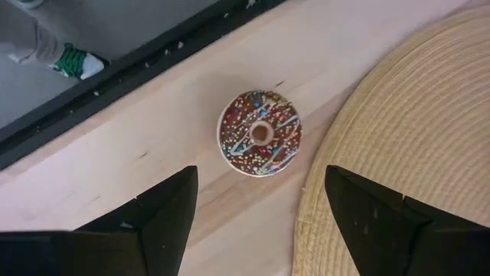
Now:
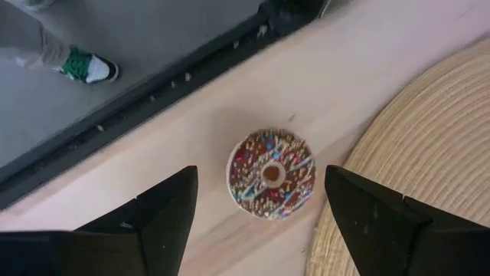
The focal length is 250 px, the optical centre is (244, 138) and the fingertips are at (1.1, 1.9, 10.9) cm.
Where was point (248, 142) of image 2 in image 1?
[237, 100]
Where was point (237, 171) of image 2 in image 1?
[227, 127]
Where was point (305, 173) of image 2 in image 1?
[291, 130]
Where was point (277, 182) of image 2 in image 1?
[265, 141]
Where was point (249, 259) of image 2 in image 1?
[240, 216]
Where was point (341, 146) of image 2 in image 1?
[327, 110]
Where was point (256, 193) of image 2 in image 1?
[245, 149]
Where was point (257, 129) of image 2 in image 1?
[246, 91]
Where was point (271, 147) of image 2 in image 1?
[259, 105]
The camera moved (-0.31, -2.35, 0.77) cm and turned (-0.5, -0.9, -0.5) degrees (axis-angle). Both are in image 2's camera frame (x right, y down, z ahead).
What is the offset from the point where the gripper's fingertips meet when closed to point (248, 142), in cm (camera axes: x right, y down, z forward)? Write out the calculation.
Match in image 1: (237, 100)
Lens distortion: small
Corrected for the turn = (237, 100) rotated by (0.5, 0.9, 0.5) degrees = (241, 98)
Disparity in y = 98 - 142 = -44 px
Pixels from centre = 98 - 138 = -40 px
Depth = (focal length * move down - pixels from centre * move ahead) / disparity = (250 * (-2.35) - (-40) * 0.77) / (-44) = (-587.5 - (-30.8)) / (-44) = -556.7 / (-44) = 12.7 cm
Right of the camera = (x - centre x) * depth / focal length = (248 - 244) * 12.7 / 250 = 0.2 cm
Down from the camera = (y - centre y) * depth / focal length = (142 - 138) * 12.7 / 250 = 0.2 cm
From the fingertips = (right, down, depth) - fingertips = (0.2, 0.2, 12.7) - (1.1, 1.9, 10.9) = (-0.9, -1.7, 1.8) cm
Would closing now pinch that exact spot? no
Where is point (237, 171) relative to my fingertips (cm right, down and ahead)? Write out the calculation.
Match in image 1: (227, 127)
Lens distortion: small
Corrected for the turn = (227, 127) rotated by (0.5, 0.9, 0.5) degrees = (231, 125)
Disparity in y = 125 - 171 = -46 px
Pixels from centre = 125 - 138 = -13 px
Depth = (focal length * move down - pixels from centre * move ahead) / disparity = (250 * (-2.35) - (-13) * 0.77) / (-46) = (-587.5 - (-10.01)) / (-46) = -577.49 / (-46) = 12.6 cm
Right of the camera = (x - centre x) * depth / focal length = (237 - 244) * 12.6 / 250 = -0.4 cm
Down from the camera = (y - centre y) * depth / focal length = (171 - 138) * 12.6 / 250 = 1.7 cm
From the fingertips = (right, down, depth) - fingertips = (-0.4, 1.7, 12.6) - (1.1, 1.9, 10.9) = (-1.5, -0.2, 1.7) cm
Would closing now pinch that exact spot? no
